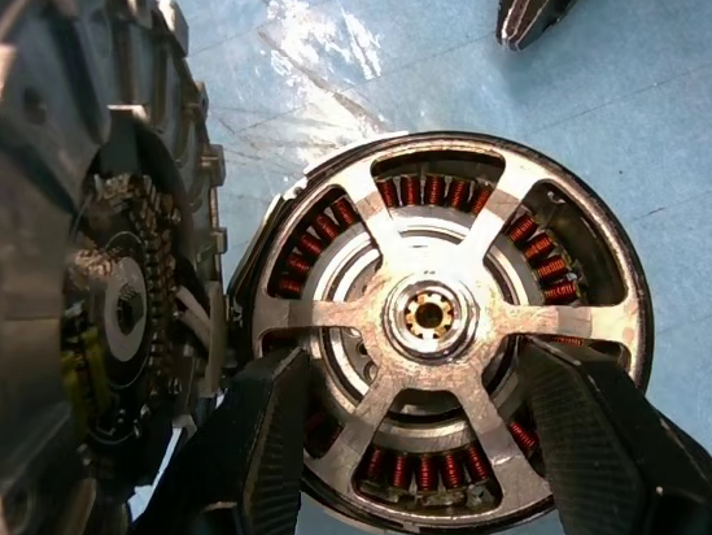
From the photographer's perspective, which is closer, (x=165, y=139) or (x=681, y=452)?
(x=681, y=452)

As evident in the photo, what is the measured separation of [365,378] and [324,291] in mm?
22

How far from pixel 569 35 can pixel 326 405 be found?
0.131m

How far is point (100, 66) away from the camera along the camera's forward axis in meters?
0.068

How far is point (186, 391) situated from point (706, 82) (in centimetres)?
16.2

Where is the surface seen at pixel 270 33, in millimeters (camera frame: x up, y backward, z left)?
(76, -167, 28)

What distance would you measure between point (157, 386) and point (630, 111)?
145mm

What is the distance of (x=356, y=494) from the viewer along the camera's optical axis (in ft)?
0.348

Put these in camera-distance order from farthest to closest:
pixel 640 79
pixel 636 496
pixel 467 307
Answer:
pixel 640 79 > pixel 467 307 > pixel 636 496

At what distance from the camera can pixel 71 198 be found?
6.2 centimetres

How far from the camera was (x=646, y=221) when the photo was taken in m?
0.142

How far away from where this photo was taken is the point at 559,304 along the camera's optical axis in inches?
4.45

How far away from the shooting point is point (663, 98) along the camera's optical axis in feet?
0.482

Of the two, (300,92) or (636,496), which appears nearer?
(636,496)

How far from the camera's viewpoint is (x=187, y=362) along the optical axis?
0.097 m

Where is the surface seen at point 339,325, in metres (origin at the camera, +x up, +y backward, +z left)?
(-0.013, -0.111, 0.004)

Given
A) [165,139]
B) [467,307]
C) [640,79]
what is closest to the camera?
[165,139]

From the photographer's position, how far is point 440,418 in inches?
4.29

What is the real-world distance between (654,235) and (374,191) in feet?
0.275

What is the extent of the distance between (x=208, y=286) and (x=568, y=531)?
0.079 metres

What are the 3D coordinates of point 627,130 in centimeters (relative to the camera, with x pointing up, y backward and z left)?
(4.0, -14.7, -7.9)

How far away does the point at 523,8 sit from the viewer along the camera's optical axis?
0.451ft

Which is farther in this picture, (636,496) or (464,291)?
(464,291)
